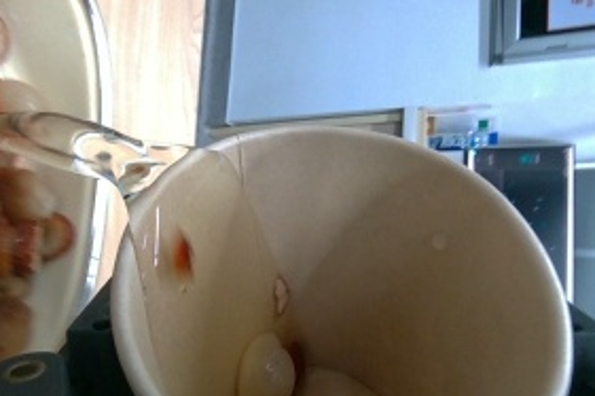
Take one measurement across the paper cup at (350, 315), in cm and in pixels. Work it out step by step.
Real size ≈ 6.8 cm
Opposite edges: (113, 315), (566, 315)
Size in the image = 566 - 113 = 453 px
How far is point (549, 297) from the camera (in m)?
0.07
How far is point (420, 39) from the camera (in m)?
1.36
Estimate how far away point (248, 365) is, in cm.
12.4
